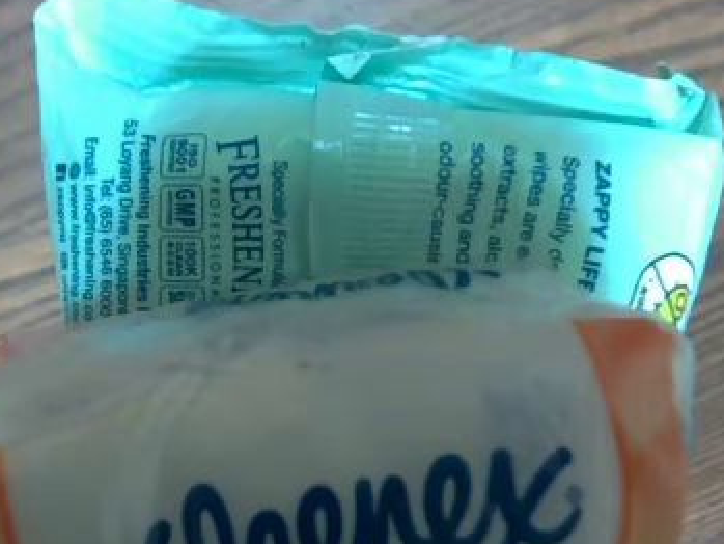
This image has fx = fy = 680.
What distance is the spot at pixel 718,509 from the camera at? Somewhere near 0.210 meters.
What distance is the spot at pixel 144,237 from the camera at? Somewhere near 0.101 meters.
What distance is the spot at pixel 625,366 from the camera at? Somewhere near 0.066 meters.
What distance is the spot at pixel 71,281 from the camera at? Somewhere near 0.103 meters.
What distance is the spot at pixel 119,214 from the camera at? Somewhere near 0.101 meters.
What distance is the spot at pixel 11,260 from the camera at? Somewhere near 0.181 meters.
